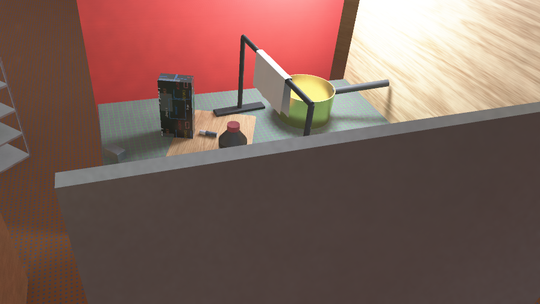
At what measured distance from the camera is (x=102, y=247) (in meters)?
0.403

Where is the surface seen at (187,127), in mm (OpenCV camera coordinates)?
(-223, -66, 1157)

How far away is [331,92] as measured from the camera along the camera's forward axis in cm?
130.6

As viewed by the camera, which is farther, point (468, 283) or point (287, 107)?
point (287, 107)

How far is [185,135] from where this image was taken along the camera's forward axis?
3.846 ft

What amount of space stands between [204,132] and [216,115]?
0.102 metres

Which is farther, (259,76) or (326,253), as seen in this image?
(259,76)

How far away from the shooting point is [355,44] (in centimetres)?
145.9

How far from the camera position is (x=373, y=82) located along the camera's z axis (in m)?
1.292

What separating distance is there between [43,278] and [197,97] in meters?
0.944

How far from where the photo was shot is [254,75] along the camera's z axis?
1125mm

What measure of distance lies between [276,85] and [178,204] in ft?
2.167

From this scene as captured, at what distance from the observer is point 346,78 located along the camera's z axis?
154.7 cm

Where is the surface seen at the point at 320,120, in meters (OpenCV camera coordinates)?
(0.151, -0.094, 1.265)

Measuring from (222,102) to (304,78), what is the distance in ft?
0.886

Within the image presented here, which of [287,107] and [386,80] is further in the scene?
[386,80]

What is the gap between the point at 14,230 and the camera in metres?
1.790
